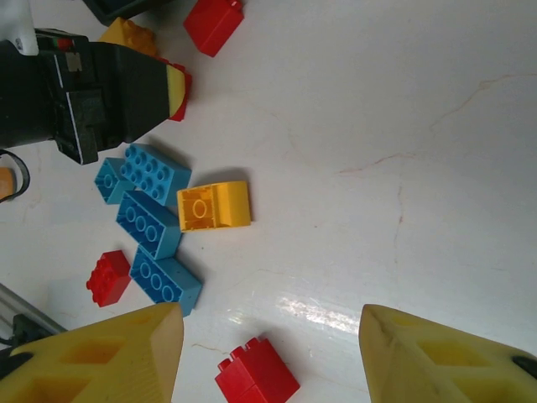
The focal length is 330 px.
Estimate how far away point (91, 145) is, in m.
0.19
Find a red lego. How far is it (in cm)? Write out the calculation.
Location: (109, 280)
Edge pixels: (96, 301), (122, 255)
Span in pixels = √((122 - 96)² + (301 - 255)²) = 53 px
Physical span ≈ 5.2 cm
Distance from the camera = focal length · physical span / span in pixels = 330 · 5.2 / 53 = 32.4 cm
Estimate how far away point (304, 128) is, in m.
0.21
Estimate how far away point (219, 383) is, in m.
0.22
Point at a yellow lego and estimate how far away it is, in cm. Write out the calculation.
Location: (213, 206)
Edge pixels: (211, 184), (216, 228)
Span in pixels = √((216 - 211)² + (228 - 184)²) = 44 px
Physical span ≈ 3.1 cm
Distance from the camera = focal length · physical span / span in pixels = 330 · 3.1 / 44 = 23.2 cm
